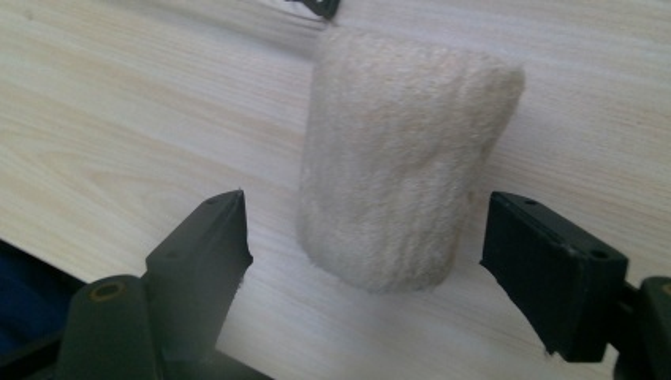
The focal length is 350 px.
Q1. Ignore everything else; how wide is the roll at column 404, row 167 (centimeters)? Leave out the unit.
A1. 5.4

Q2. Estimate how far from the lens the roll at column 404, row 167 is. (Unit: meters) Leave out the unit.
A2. 0.098

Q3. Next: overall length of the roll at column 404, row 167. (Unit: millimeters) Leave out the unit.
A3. 77

